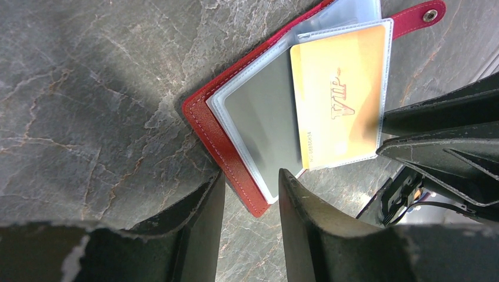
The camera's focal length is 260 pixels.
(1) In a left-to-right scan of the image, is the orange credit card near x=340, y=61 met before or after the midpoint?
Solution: after
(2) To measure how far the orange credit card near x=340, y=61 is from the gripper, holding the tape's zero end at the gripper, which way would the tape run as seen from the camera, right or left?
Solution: right
